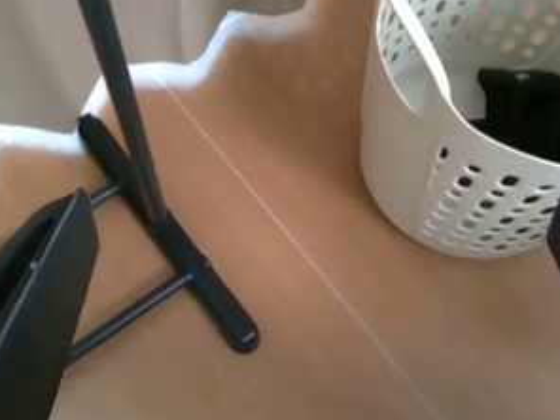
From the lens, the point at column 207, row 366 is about 78.2 centimetres away.
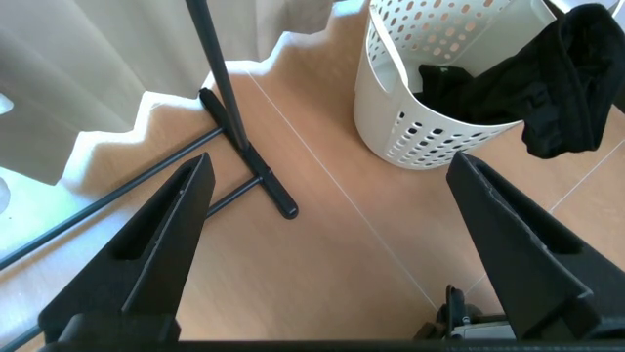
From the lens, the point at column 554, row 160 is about 86.3 centimetres away.
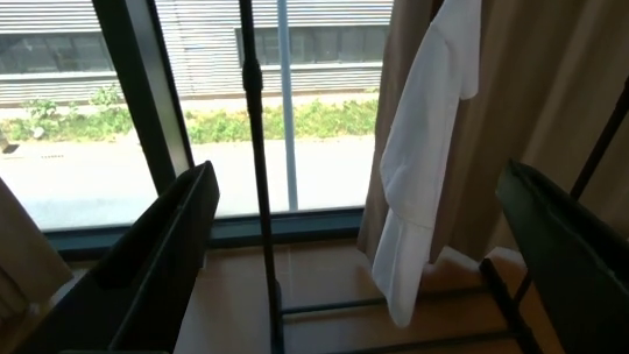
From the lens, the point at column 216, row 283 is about 135.3 centimetres away.
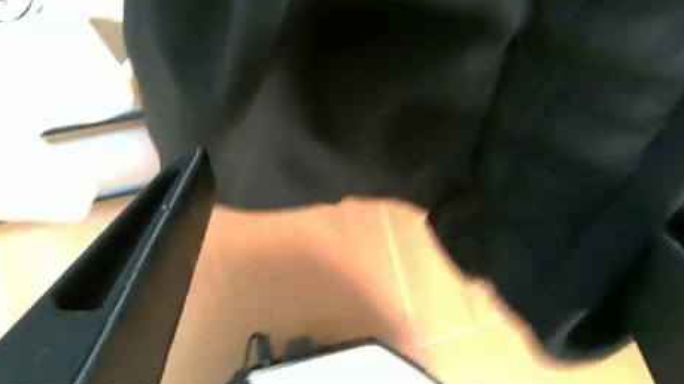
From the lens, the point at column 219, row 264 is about 110.7 centimetres away.
